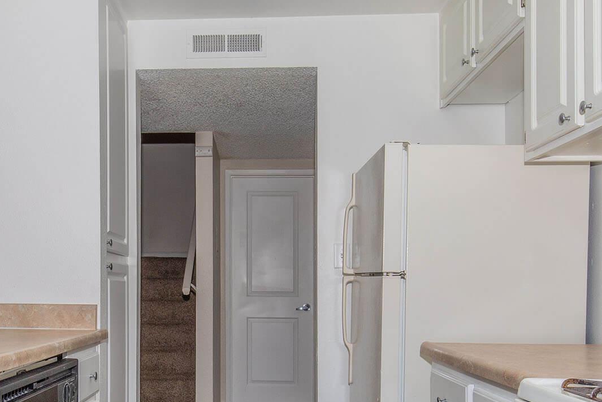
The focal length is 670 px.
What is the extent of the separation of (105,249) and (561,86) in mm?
1651

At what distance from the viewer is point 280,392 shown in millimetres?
5436

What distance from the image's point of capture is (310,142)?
4.93 meters

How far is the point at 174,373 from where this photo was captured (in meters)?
4.44

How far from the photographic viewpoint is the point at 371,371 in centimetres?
247

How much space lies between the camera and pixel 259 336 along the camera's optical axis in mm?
5485

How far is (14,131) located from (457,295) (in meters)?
1.72

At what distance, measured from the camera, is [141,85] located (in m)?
3.47

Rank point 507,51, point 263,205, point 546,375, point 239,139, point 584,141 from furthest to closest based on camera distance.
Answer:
point 263,205
point 239,139
point 507,51
point 584,141
point 546,375

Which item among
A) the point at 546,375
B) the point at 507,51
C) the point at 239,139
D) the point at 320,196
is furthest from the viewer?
the point at 239,139

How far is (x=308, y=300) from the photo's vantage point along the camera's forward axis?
5.53 m

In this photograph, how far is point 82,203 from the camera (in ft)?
8.04

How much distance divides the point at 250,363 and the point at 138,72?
2919 mm

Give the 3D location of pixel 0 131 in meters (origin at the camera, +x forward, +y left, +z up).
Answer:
(2.47, 1.15, 0.26)

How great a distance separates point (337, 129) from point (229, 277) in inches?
101

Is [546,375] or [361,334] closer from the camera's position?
[546,375]

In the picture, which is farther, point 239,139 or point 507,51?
point 239,139

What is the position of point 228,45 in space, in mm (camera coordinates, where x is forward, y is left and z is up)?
(3335, 370, 737)

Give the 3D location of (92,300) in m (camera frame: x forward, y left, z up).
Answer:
(2.42, 0.79, -0.37)

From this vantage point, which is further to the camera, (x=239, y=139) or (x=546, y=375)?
(x=239, y=139)

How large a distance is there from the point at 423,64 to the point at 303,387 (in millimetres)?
3071

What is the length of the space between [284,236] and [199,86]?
7.53ft

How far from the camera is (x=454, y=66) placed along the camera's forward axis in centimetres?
307
